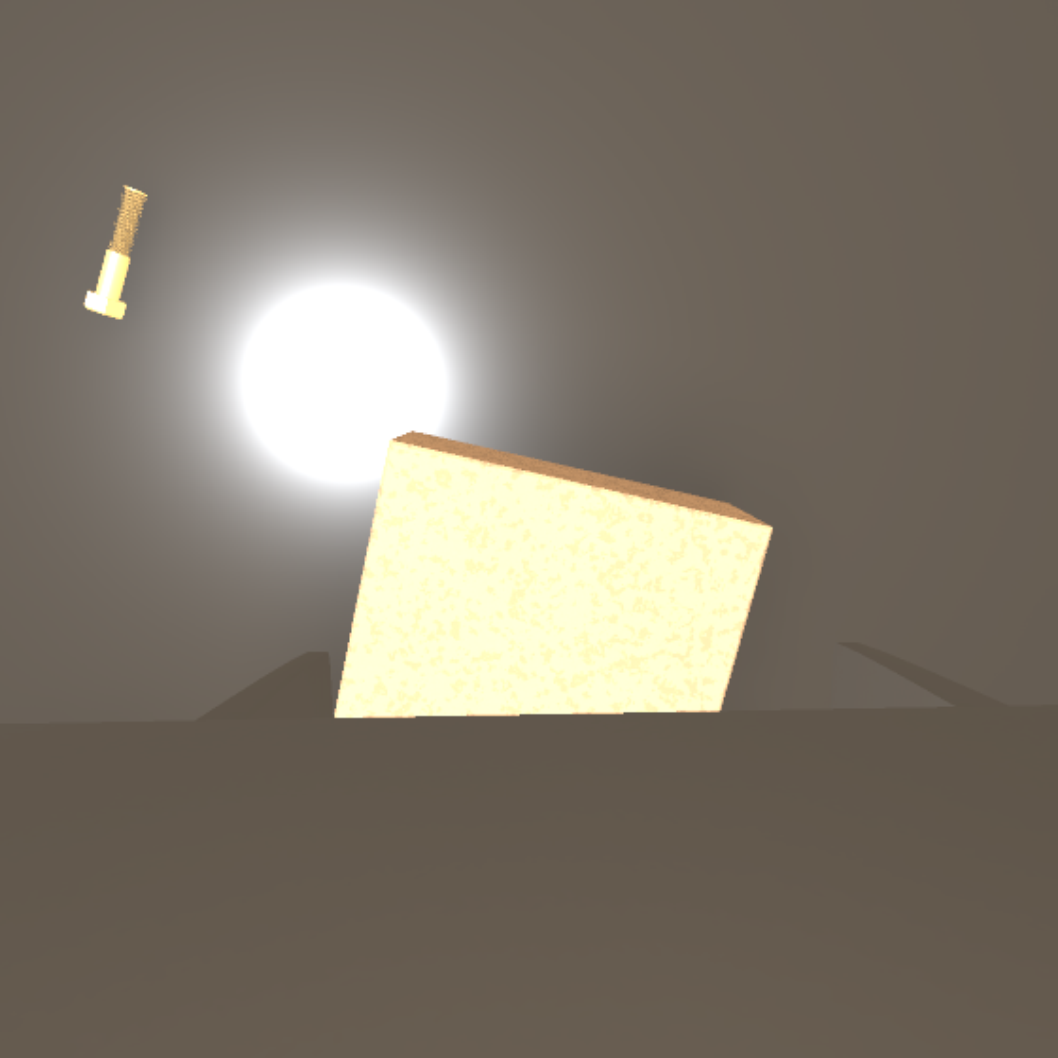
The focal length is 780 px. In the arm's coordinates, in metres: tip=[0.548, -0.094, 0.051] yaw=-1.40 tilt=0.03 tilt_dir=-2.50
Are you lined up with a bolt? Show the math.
Bolt: at (118, 259)
Going straight down, the gripper lands at: (572, 641)
Error right in the picture ~ -0.118 m
Error up in the picture ~ 0.098 m
Picture right, in the arm's axes = (cos(yaw), sin(yaw)) = (cos(-1.40), sin(-1.40)) = (0.170, -0.985)
Picture up, in the arm's axes = (-sin(yaw), cos(yaw)) = (0.985, 0.170)
Move = error right * picture right + error up * picture up = -0.118 * (0.170, -0.985) + 0.098 * (0.985, 0.170) = (0.076, 0.133) m
New position = tip + move = (0.548, -0.094) + (0.076, 0.133) = (0.624, 0.039) m
Distance to move = sqrt(0.076**2 + 0.133**2) = 0.153 m
Lined up (within 0.02 m)? 0.153 >= 0.02, so no
